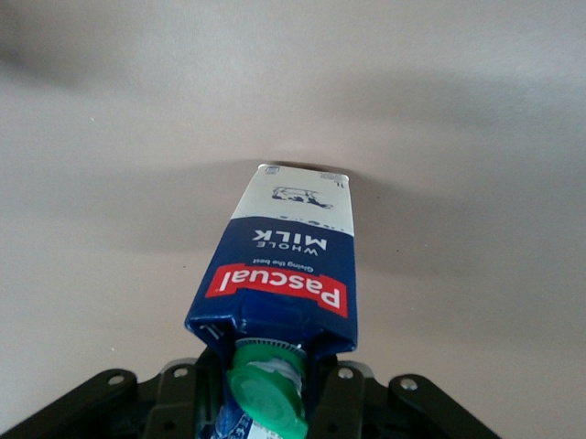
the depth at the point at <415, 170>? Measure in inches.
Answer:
~12.2 in
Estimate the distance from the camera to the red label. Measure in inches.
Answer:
~5.3 in
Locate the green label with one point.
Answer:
Not in the image
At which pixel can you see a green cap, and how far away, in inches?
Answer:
<270, 389>, 4.6 in
